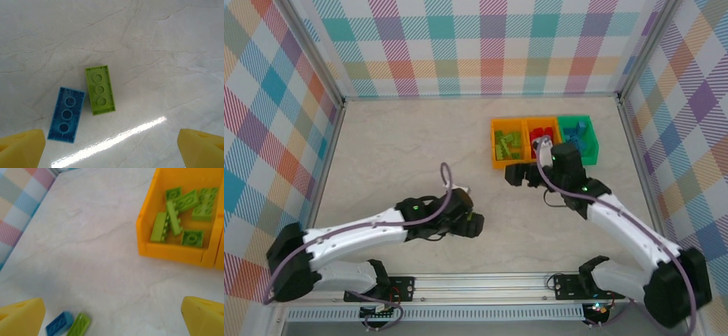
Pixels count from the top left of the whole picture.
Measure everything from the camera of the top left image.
Tell me how long the lime brick at <100, 89> is, end to end. I need it in cm. Answer: 6.4
How long would a straight line from the blue brick at <67, 114> to the lime brick at <100, 89> be, in cm? Answer: 5.3
What would you say the width of the lime brick at <100, 89> is, in cm? Answer: 3.1
